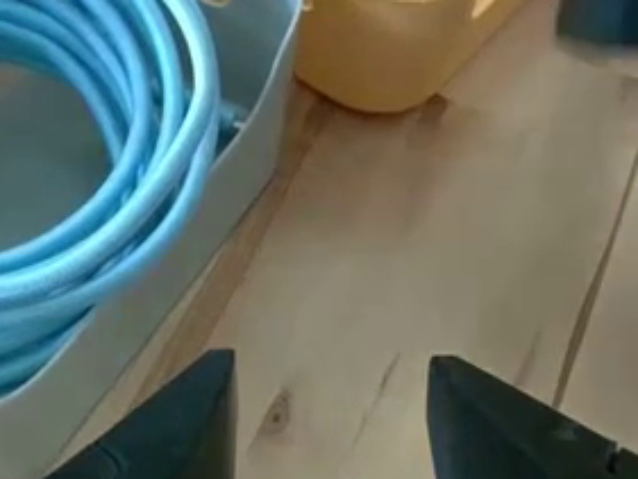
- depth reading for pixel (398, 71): 0.276m.
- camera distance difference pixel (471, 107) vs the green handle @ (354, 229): Not in the image.
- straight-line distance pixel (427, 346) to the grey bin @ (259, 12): 0.132m.
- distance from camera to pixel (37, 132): 0.306m.
